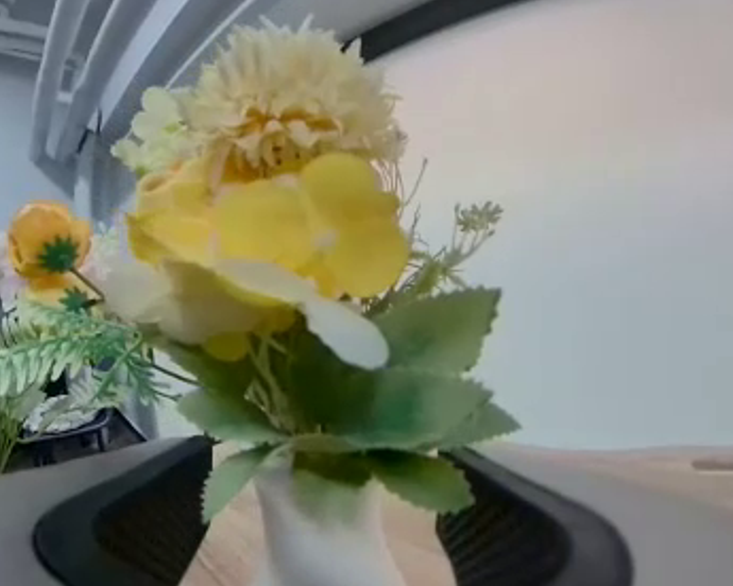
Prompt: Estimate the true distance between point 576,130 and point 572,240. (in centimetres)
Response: 25.6 cm

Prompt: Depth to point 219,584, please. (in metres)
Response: 0.258 m, roughly.

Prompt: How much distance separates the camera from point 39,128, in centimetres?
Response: I'd estimate 117.6 cm.

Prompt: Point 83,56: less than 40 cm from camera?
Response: No

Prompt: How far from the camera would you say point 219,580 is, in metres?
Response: Roughly 0.262 m from the viewpoint.

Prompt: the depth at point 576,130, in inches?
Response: Estimated at 25.7 in.

